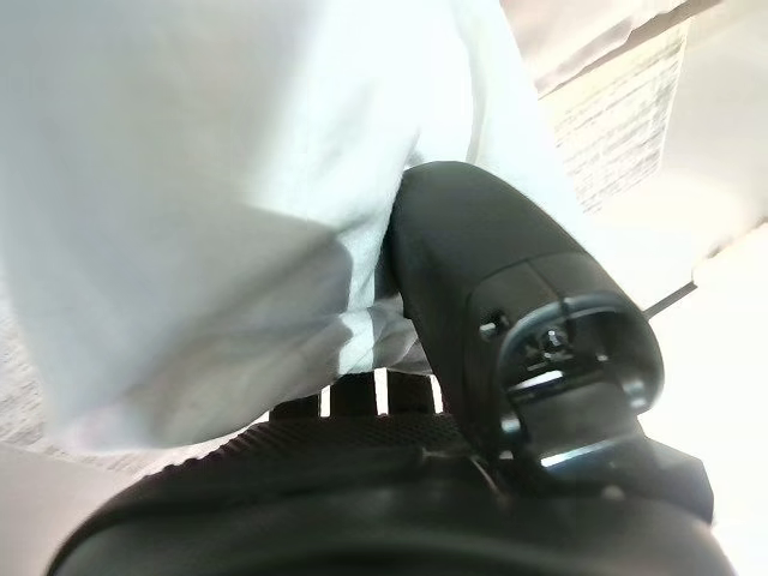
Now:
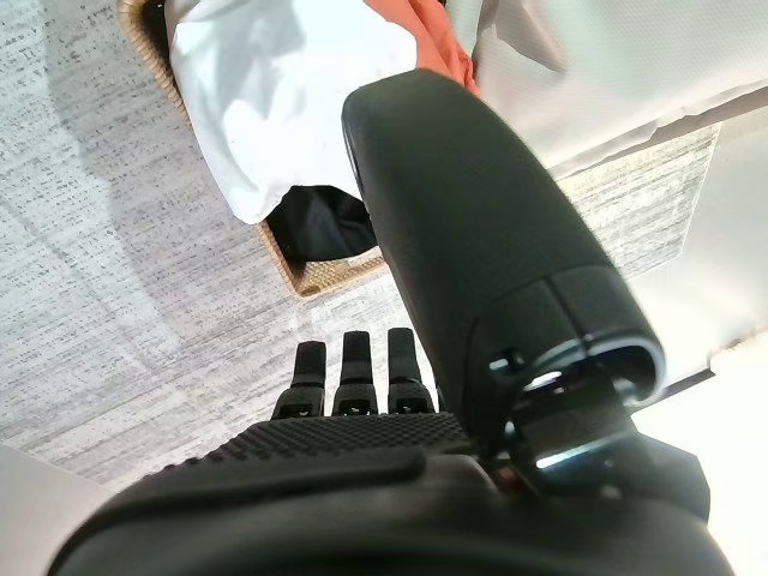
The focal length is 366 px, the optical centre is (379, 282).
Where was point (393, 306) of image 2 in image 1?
hidden
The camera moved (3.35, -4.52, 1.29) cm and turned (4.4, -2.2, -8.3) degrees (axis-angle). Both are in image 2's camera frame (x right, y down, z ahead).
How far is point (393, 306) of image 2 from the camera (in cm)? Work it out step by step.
Match in image 1: hidden, so can't triangulate
Depth by eye ~ 91.6 cm
